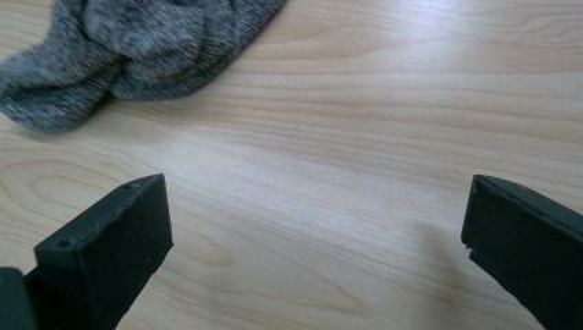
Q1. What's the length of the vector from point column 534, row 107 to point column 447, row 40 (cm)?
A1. 5.2 centimeters

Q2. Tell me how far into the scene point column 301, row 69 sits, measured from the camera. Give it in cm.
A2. 15.3 centimeters

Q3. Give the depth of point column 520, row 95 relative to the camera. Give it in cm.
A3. 13.2 centimeters

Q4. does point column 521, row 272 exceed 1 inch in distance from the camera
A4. yes

